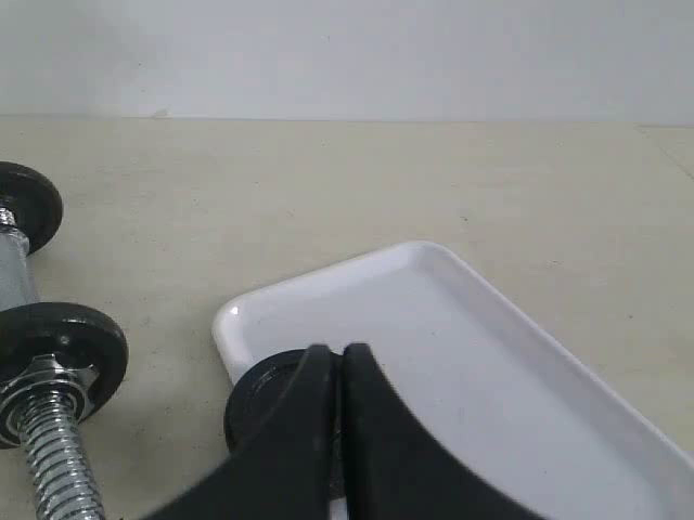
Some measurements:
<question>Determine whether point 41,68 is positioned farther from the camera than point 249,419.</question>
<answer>yes</answer>
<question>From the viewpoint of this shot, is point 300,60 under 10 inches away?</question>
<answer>no</answer>
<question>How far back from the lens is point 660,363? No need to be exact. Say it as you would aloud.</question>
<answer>fourteen inches</answer>
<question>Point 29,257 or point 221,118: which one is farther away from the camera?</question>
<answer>point 221,118</answer>
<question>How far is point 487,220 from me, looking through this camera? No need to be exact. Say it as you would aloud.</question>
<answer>twenty inches</answer>
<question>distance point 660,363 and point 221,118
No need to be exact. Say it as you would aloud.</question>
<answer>twenty-one inches</answer>
